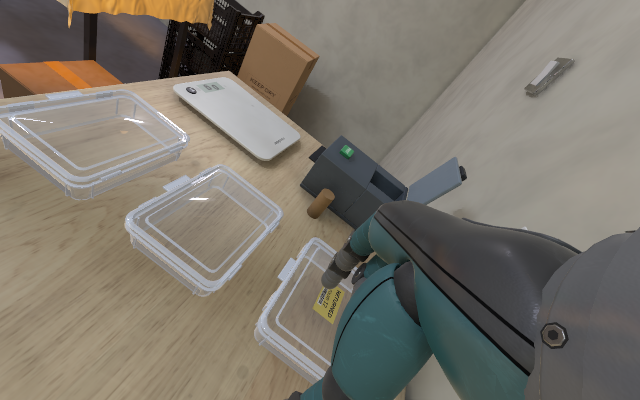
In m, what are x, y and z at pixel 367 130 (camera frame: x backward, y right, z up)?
(-2.291, 0.401, 0.587)

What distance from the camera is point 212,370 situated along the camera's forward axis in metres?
0.259

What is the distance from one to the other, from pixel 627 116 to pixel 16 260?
694 millimetres

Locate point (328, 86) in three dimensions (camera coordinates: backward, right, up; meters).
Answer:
(-2.234, 0.070, 0.934)

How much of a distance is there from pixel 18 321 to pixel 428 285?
310 mm

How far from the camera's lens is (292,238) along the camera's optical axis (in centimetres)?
42.4

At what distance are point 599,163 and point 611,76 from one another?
0.710 feet

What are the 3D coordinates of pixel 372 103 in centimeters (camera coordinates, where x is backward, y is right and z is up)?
(-217.6, 42.1, 77.4)

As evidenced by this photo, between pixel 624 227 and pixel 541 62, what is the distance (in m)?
0.688

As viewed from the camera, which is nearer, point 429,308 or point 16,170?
point 429,308

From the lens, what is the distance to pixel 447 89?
1.879m

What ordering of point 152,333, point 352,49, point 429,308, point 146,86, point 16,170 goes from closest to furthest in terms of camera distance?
point 429,308
point 152,333
point 16,170
point 146,86
point 352,49

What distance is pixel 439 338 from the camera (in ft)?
0.214

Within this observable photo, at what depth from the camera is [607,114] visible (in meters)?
0.387

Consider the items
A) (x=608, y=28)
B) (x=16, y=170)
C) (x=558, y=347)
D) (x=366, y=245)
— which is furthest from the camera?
(x=608, y=28)

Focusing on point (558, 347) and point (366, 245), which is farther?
point (366, 245)

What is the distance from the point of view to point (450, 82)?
192.6cm

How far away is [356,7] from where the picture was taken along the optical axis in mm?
1913

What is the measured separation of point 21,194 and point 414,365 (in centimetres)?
38.1

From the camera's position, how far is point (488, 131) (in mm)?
725

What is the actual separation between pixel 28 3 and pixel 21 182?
96.01 inches

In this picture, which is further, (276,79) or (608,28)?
(276,79)

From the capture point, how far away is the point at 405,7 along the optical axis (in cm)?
181.7
